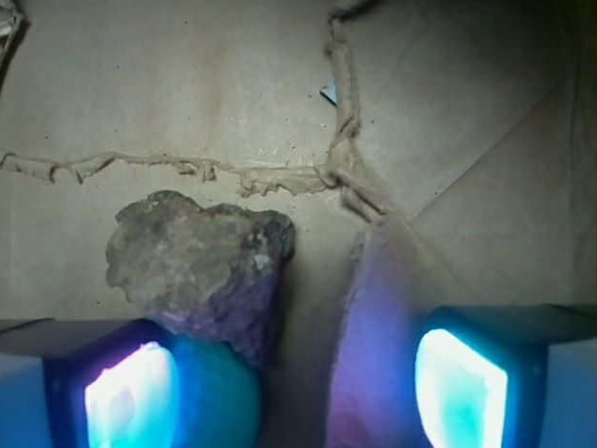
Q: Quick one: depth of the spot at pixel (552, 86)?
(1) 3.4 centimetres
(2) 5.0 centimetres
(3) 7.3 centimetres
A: (3)
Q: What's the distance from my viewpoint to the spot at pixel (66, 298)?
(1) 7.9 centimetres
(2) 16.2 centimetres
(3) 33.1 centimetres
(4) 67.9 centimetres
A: (1)
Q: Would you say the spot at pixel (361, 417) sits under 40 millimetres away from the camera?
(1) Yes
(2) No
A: (2)
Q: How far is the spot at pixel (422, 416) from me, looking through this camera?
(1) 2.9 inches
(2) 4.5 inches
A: (1)
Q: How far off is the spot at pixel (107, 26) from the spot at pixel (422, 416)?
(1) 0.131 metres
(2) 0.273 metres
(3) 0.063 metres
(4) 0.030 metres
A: (1)
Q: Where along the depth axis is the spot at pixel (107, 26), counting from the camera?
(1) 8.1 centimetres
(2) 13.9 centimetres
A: (1)
